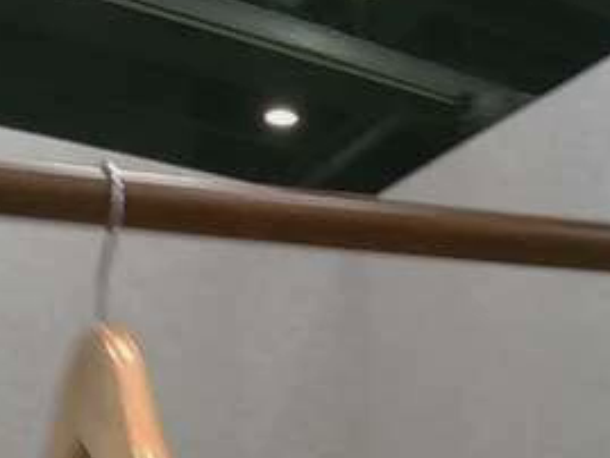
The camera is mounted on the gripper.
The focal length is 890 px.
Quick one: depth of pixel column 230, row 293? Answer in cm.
Approx. 124.7 centimeters.

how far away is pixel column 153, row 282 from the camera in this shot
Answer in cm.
Approx. 118.6 centimeters.

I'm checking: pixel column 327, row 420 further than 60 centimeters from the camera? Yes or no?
Yes.

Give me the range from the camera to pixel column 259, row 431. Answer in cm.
Approx. 122.7 centimeters.

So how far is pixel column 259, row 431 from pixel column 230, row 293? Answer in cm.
Approx. 19.9 centimeters.

